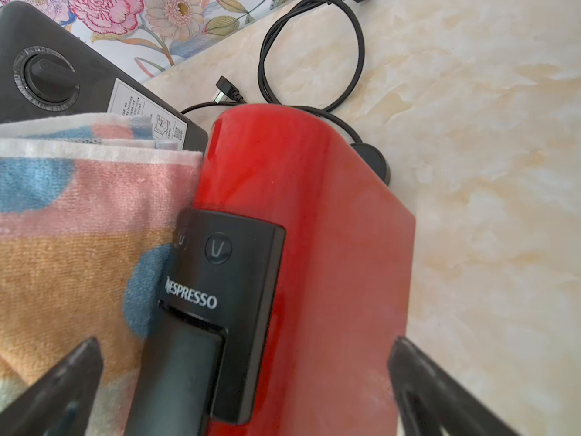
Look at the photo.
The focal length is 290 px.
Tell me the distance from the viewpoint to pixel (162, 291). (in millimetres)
roughly 131 mm
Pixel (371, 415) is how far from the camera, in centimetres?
roughly 21.1 cm
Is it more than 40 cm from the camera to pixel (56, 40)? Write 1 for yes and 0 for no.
0
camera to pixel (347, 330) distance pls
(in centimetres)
roughly 17.3 cm
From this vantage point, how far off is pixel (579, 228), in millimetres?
roughly 242 mm
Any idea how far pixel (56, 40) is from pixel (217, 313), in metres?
roughly 0.305 m
